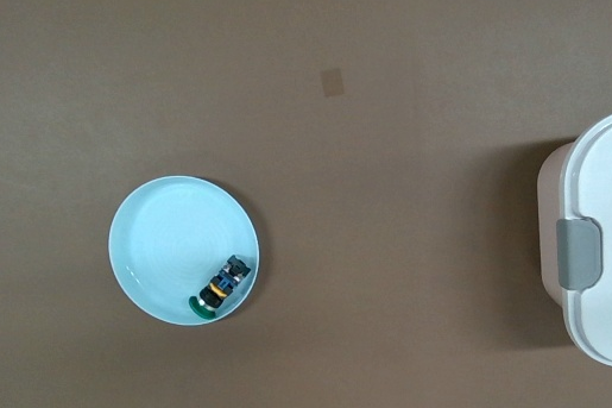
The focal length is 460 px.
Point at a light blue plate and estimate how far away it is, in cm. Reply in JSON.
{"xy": [177, 228], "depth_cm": 56.6}
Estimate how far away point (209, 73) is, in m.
0.53
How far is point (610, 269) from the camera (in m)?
0.41
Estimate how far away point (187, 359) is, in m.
0.60
